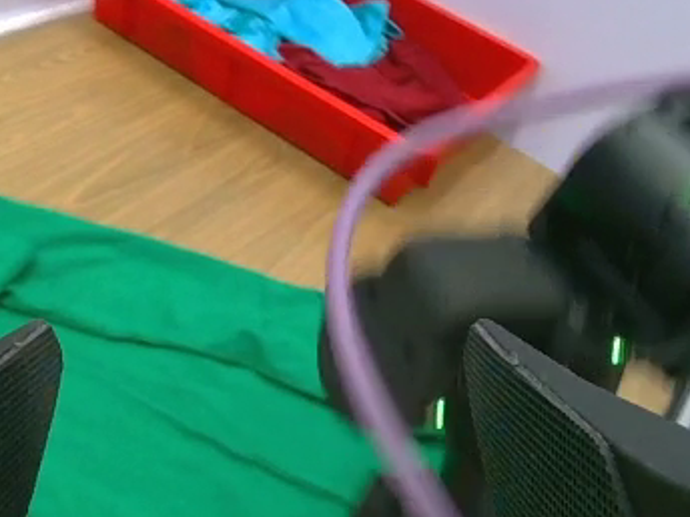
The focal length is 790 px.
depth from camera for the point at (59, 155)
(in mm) about 667 millimetres
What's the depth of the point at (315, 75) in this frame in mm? about 797 millimetres
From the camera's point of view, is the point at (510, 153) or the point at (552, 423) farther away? the point at (510, 153)
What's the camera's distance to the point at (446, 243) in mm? about 261 millimetres
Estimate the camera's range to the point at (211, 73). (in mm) about 780 millimetres
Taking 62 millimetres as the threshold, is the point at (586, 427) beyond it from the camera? yes
